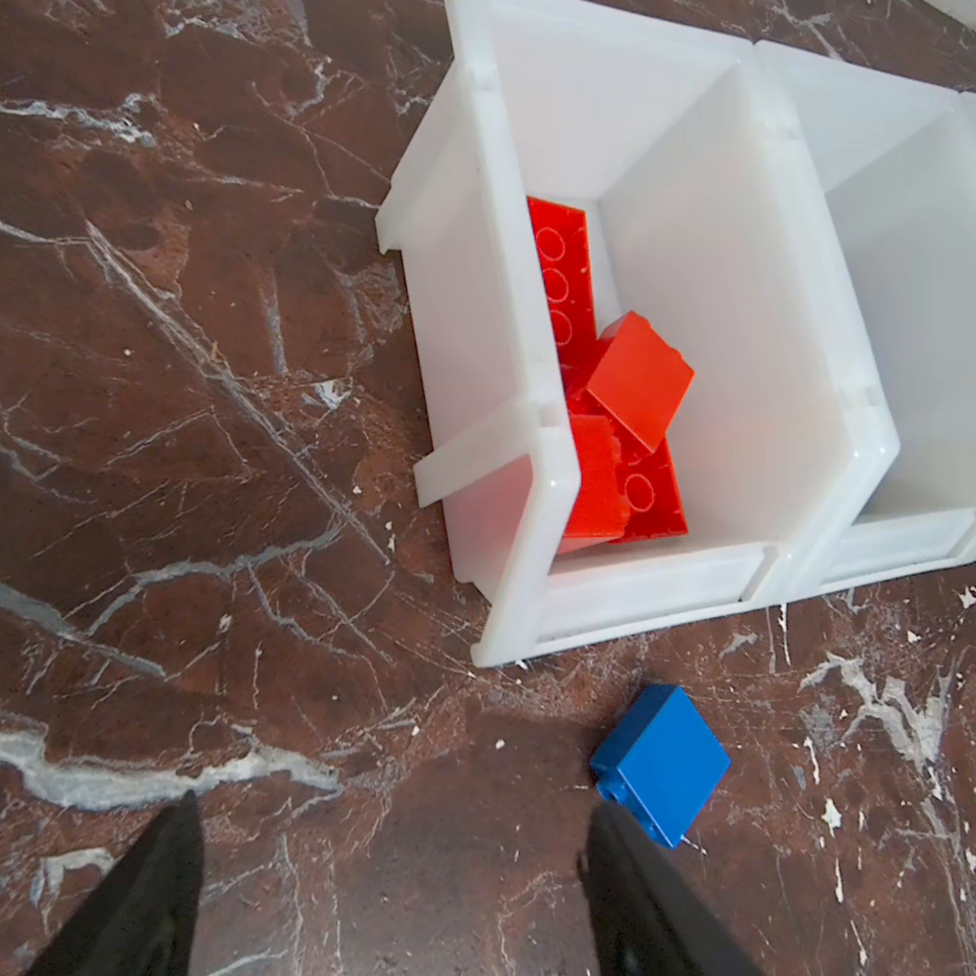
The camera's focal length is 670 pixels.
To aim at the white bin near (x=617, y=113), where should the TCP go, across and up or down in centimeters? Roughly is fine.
right: 8, then up: 8

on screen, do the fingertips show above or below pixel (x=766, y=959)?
Above

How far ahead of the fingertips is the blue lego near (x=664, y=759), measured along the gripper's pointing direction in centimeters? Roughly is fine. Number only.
10

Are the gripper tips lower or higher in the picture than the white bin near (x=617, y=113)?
Lower

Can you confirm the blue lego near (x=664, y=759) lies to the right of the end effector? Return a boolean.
True

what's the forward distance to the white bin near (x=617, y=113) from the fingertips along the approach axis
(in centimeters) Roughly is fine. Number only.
21

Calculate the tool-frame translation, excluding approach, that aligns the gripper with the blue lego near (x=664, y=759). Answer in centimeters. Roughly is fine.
right: 9, then down: 10

